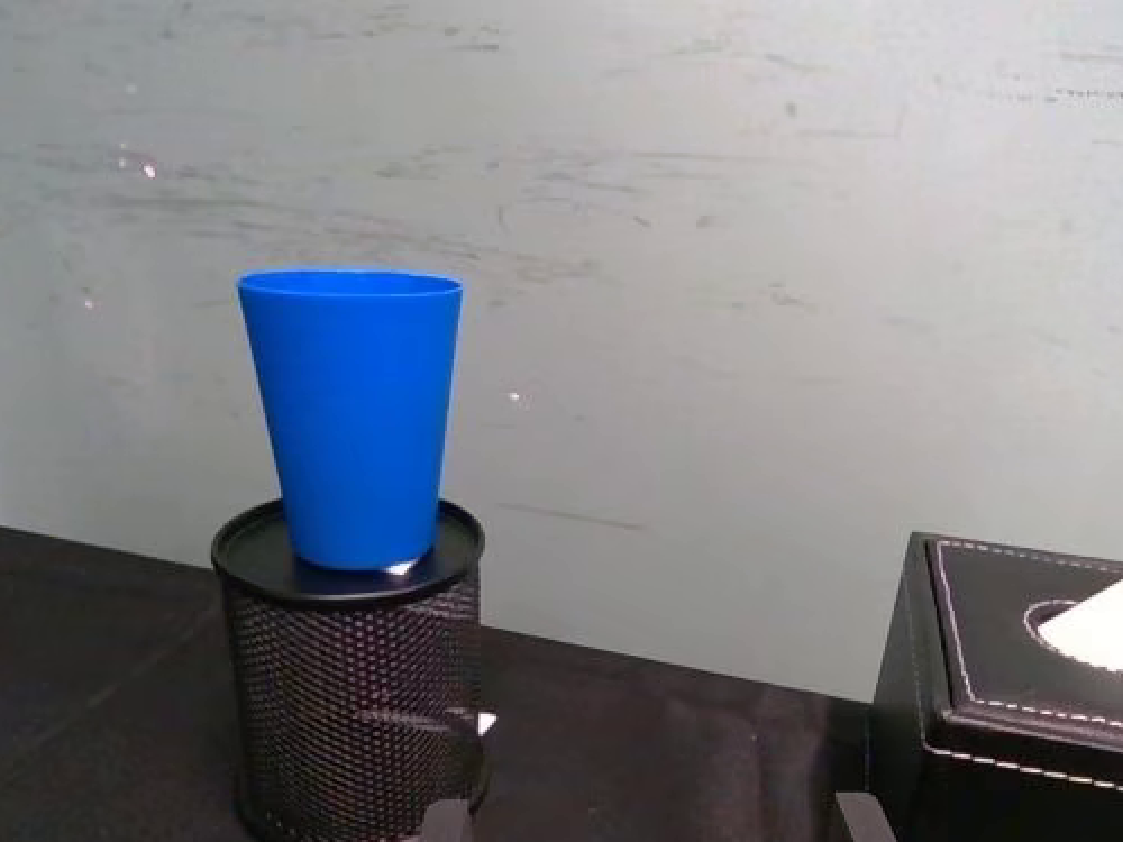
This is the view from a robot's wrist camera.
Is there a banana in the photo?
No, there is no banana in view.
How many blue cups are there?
One blue cup
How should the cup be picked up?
Grip it gently around its sides and lift it straight up so it doesn't tip over.
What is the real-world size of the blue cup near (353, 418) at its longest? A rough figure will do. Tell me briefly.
I'd say 9 centimetres.
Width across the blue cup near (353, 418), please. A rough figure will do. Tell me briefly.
Around 5 centimetres across.
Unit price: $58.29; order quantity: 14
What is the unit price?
$58.29
